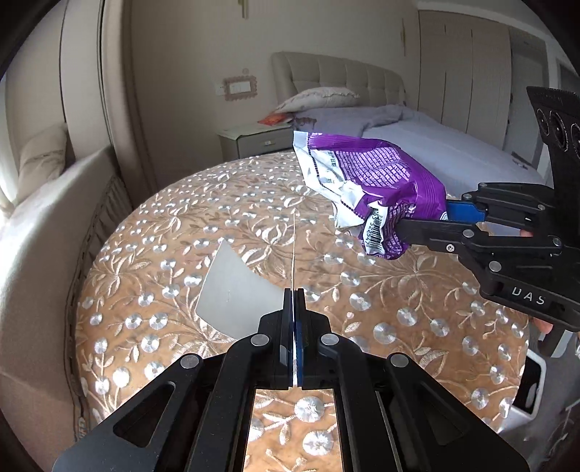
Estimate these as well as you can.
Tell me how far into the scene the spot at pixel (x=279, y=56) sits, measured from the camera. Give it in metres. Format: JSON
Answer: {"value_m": 1.310}
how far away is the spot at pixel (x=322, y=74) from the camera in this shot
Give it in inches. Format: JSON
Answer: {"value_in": 60.8}
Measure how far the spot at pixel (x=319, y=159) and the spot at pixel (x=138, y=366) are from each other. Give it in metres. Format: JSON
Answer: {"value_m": 0.259}
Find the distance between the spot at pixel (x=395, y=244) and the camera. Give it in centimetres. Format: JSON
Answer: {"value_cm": 12.9}
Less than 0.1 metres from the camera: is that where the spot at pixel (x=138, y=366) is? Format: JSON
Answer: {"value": false}
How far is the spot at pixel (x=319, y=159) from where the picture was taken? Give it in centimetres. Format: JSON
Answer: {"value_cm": 15.2}
